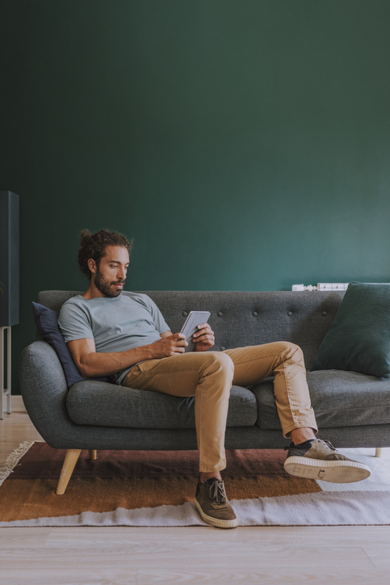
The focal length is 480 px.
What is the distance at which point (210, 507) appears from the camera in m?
1.67

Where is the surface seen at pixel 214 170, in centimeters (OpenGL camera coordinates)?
(14, 87, -342)

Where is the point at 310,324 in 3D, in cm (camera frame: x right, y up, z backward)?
(60, -17, -251)

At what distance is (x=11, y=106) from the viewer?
337cm

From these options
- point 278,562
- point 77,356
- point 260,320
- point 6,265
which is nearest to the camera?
point 278,562

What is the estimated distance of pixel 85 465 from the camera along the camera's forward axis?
218 centimetres

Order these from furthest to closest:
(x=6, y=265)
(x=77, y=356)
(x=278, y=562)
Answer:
(x=6, y=265)
(x=77, y=356)
(x=278, y=562)

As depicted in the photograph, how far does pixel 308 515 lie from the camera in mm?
1724

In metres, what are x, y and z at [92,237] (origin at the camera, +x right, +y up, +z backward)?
(-0.50, 0.27, -2.34)

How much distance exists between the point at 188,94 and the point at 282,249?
1.29 metres

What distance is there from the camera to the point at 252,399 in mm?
1890

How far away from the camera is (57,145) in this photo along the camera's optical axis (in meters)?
3.37

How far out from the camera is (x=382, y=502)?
185 cm

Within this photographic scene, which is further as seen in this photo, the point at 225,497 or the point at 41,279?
the point at 41,279

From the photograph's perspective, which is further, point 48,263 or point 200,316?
point 48,263

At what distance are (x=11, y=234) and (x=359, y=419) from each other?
7.87 ft

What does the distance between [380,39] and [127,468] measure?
3.39 m

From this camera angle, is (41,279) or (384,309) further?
(41,279)

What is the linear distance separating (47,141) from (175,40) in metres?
1.16

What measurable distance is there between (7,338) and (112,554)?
2.05m

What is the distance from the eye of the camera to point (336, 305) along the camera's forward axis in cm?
254

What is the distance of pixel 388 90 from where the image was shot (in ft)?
11.5

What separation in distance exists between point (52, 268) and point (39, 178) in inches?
25.0
